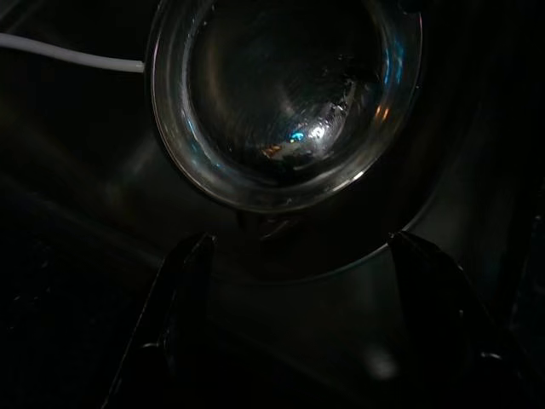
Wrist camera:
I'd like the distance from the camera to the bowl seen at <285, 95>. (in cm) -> 21 centimeters
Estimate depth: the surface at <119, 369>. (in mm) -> 62 millimeters
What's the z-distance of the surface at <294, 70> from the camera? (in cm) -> 21 centimeters
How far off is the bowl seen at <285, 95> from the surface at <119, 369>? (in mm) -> 178 millimeters
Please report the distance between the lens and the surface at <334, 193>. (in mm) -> 213 millimeters
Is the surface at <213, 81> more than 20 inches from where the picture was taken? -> No
